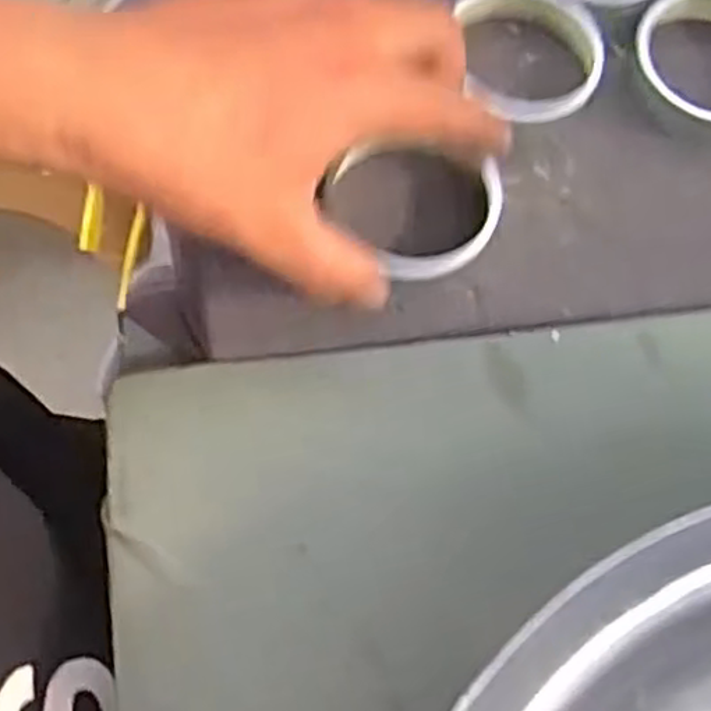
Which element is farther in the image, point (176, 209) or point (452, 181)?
point (452, 181)

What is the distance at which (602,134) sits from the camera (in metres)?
0.369

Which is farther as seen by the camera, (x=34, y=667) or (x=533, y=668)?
(x=34, y=667)

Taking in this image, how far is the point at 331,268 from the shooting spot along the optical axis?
1.046ft

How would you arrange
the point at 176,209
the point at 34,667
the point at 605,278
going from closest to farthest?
1. the point at 176,209
2. the point at 34,667
3. the point at 605,278

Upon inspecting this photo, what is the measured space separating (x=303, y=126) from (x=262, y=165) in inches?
0.71

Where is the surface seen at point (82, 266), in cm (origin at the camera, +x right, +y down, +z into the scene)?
(-33.1, -10.8, 111.4)

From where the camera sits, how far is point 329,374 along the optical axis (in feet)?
1.129

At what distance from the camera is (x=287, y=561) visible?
328 millimetres

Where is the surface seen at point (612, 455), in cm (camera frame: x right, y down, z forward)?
(9.4, 3.6, 34.1)

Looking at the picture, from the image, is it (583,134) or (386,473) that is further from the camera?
(583,134)

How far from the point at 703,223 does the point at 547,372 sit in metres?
0.088

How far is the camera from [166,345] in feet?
1.229

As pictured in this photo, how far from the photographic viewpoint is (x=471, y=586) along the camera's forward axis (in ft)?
1.047

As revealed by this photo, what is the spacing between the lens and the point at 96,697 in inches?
13.40

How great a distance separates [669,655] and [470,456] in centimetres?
9.5

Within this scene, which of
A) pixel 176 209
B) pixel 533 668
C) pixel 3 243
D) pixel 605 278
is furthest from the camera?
pixel 3 243

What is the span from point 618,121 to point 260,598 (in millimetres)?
231

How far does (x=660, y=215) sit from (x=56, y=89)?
0.230m

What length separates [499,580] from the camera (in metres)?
0.319

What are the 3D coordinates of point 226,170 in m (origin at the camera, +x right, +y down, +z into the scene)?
(-0.039, -0.056, 0.277)

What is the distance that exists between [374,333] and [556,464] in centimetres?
8.2

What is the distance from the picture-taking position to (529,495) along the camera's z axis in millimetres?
332
